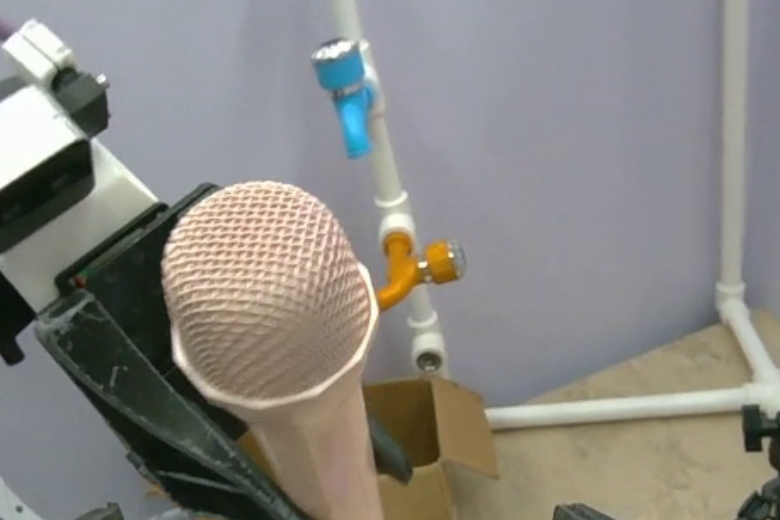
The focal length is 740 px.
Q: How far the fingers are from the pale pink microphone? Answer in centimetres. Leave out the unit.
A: 4.9
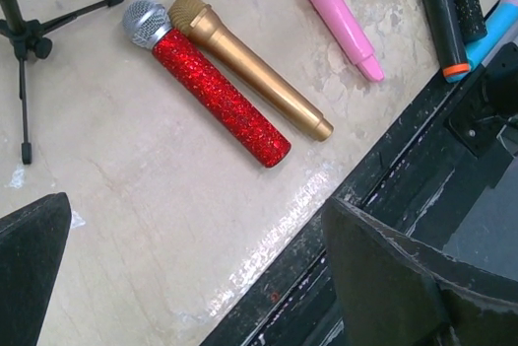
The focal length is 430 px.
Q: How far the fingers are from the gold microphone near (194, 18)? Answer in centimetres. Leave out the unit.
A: 34.7
